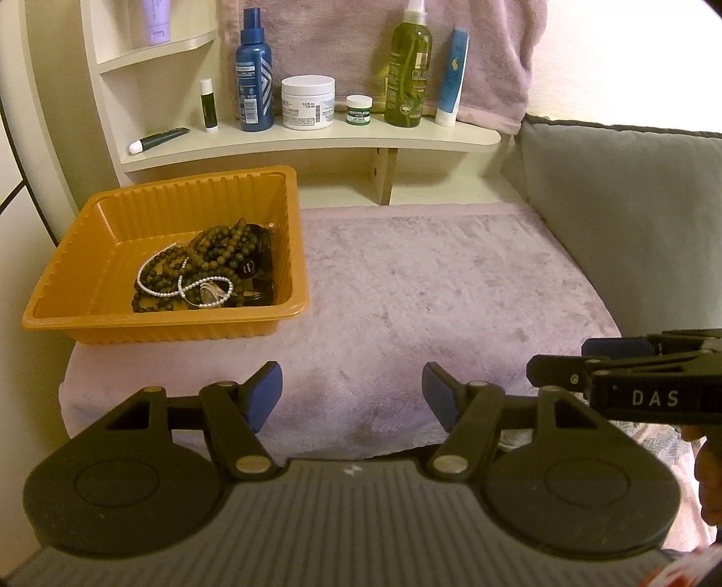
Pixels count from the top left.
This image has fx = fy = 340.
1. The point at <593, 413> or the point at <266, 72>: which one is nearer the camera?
The point at <593, 413> is nearer the lens.
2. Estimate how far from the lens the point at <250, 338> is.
The point at <250, 338> sits about 28.6 centimeters away.
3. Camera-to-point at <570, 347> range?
Its depth is about 29.7 centimeters.
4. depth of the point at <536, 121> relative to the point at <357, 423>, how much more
It's 18.5 centimeters deeper.
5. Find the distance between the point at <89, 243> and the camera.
30.3 centimeters.
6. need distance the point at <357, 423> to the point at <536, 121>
approx 50.2 centimeters
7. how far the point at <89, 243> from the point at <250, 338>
That's roughly 23.8 centimeters.
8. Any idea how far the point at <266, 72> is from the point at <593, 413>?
Best guess: 40.6 centimeters.
